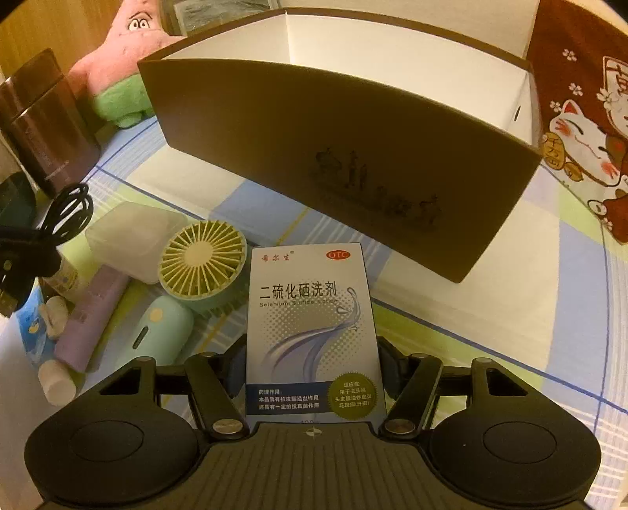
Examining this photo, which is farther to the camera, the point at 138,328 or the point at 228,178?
the point at 228,178

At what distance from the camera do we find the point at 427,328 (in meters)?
0.177

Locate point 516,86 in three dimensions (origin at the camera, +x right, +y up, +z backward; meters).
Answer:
(0.228, 0.207, -0.219)

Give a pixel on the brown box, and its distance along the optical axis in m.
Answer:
(353, 177), 0.175 m

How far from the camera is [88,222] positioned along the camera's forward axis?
24.4cm

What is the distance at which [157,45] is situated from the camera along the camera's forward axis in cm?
26.4

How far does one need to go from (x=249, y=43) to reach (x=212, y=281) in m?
0.334

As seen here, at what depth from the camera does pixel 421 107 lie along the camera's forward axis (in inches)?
4.39

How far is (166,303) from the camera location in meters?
0.161

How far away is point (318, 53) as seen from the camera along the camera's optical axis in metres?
0.340

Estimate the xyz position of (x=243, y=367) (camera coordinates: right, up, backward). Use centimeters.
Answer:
(-2.8, -3.9, -11.2)

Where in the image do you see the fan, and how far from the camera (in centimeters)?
(200, 267), 17.2 centimeters

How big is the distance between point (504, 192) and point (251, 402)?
148 mm

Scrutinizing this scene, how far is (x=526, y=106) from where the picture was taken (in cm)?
17.0

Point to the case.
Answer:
[134, 239]

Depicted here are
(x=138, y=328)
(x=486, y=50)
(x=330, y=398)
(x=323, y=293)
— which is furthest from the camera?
(x=486, y=50)

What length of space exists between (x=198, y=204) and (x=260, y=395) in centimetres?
19.2

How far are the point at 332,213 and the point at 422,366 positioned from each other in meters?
0.155

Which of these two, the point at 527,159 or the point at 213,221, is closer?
the point at 527,159

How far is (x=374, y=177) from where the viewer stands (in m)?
0.165

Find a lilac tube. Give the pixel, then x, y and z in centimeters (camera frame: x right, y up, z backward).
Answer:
[92,318], at (-15.6, -3.3, -16.4)
